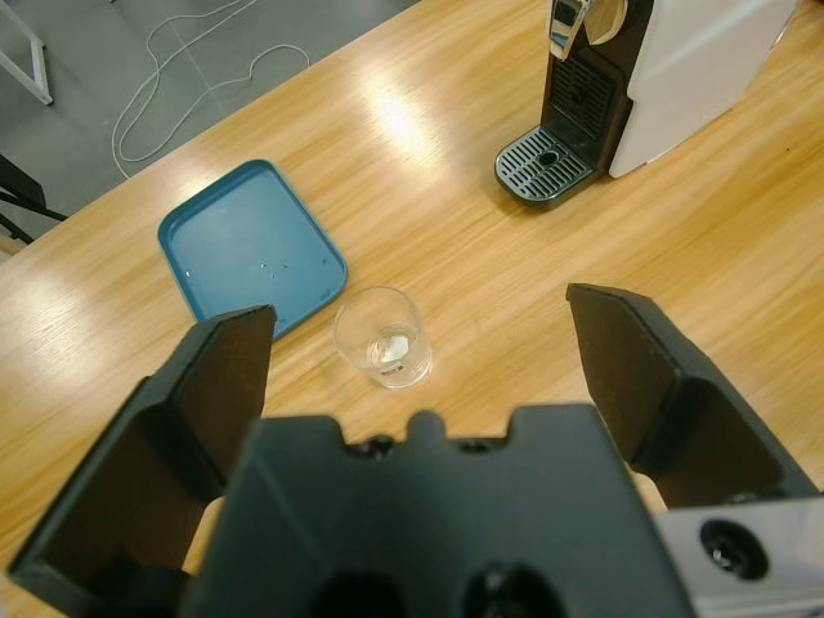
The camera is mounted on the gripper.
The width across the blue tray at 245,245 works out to 17 centimeters.
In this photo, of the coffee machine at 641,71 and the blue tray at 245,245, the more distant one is the blue tray.
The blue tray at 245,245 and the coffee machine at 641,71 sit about 42 centimeters from each other.
